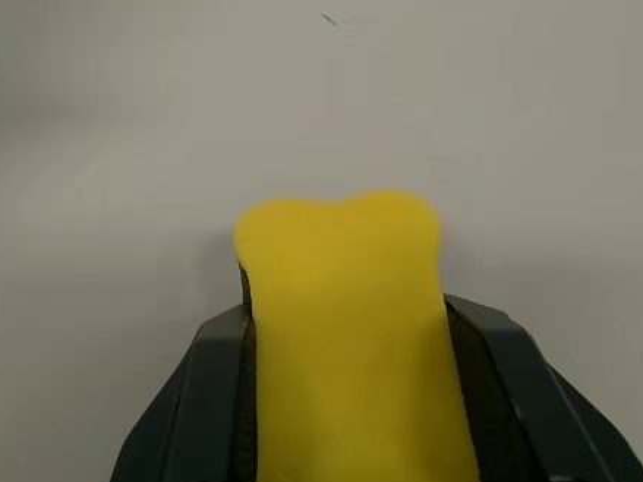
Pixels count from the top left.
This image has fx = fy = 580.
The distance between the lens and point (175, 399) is 6.8 cm.
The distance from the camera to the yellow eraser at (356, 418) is 8.2 cm.
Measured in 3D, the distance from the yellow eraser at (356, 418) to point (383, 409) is 0.4 cm.
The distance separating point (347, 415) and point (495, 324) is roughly 2.4 cm.
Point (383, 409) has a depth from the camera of 8.3 cm.
